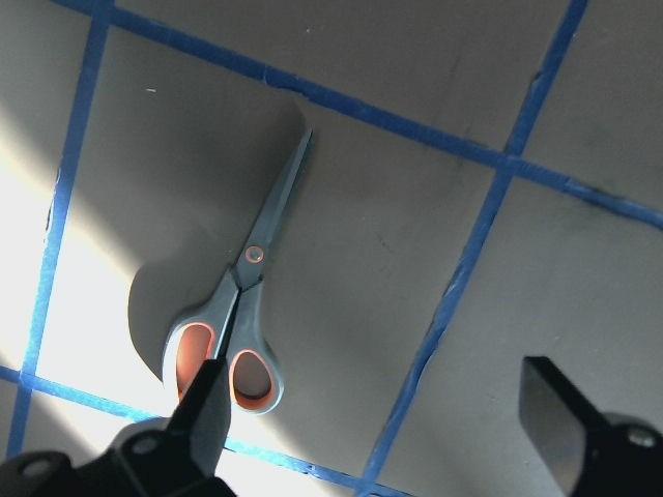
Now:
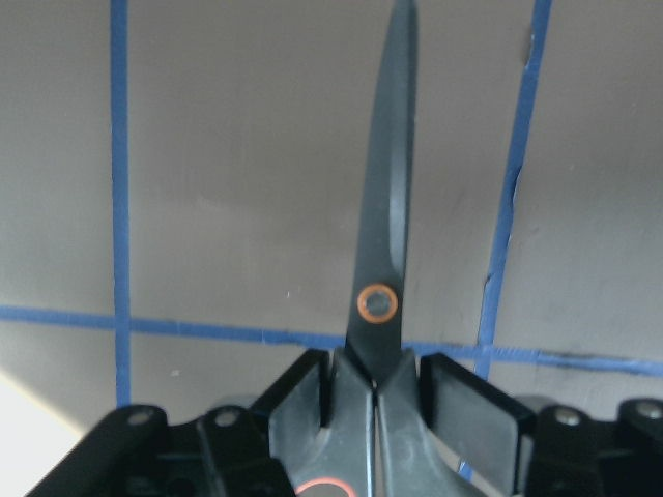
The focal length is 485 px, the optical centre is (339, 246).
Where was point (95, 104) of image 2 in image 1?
out of view
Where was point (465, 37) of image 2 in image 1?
out of view
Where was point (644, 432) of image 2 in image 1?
on the gripper
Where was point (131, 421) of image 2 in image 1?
on the gripper
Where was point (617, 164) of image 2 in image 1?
out of view
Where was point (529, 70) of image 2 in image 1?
out of view
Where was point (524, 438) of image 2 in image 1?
on the gripper
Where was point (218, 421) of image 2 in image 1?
on the gripper
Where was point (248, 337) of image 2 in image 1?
[248, 69]
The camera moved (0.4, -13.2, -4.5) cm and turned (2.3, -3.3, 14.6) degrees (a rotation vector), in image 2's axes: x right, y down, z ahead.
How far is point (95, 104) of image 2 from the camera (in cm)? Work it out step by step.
Same point in image 1: out of view, so can't triangulate
Depth ≈ 28.5 cm
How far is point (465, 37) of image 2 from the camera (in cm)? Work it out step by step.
Same point in image 1: out of view, so can't triangulate
Depth ≈ 27.7 cm
